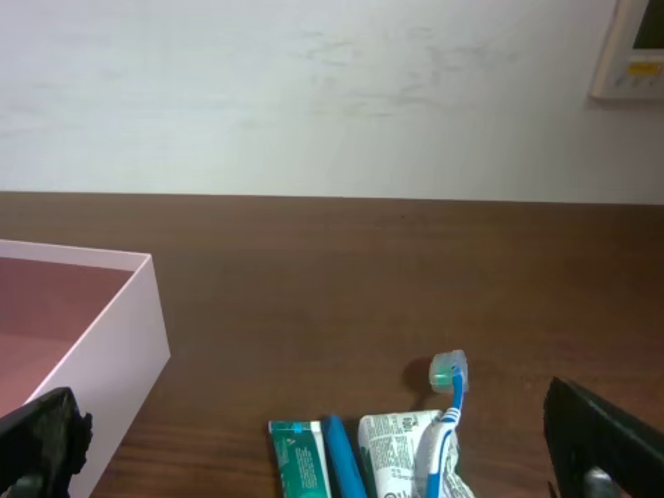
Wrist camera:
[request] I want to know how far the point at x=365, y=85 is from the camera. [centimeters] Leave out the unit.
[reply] 55.9
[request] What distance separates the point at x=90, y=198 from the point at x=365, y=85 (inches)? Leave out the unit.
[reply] 15.9
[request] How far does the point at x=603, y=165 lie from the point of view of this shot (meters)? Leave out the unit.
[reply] 0.623
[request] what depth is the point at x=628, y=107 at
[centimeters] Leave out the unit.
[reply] 58.5
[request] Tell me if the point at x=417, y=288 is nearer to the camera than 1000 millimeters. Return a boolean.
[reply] True
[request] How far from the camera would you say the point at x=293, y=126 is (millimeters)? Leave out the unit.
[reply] 581
